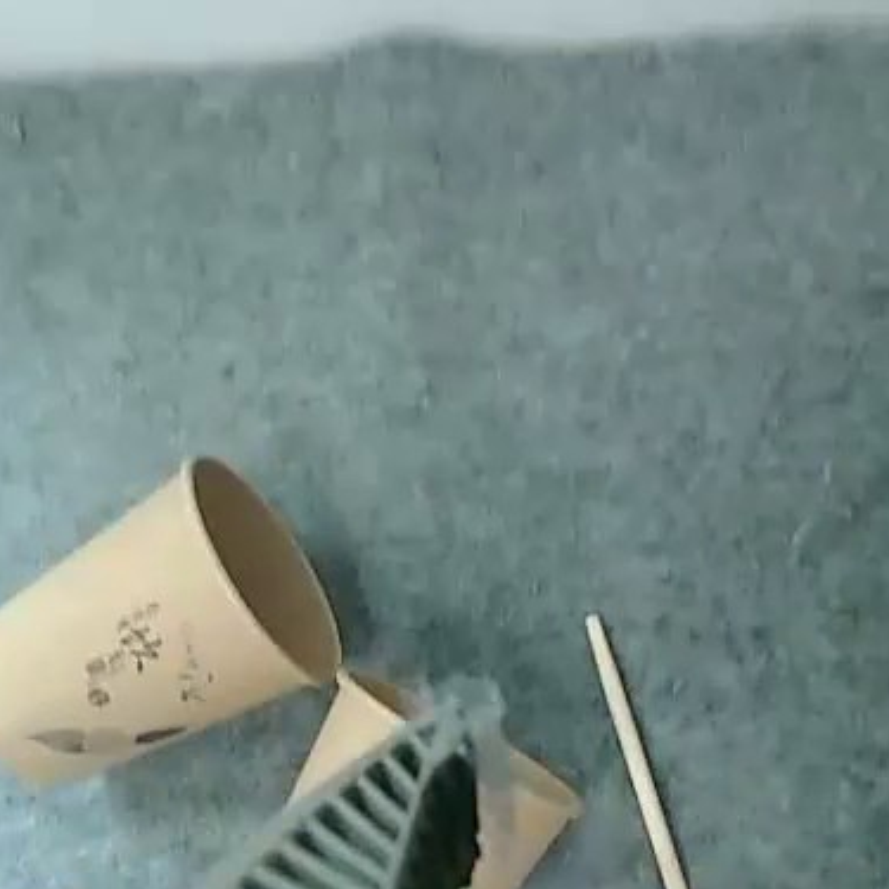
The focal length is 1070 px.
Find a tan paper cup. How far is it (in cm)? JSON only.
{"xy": [188, 615], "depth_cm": 27.2}
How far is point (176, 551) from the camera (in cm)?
27.1
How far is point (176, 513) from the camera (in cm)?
27.4
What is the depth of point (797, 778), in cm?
31.1
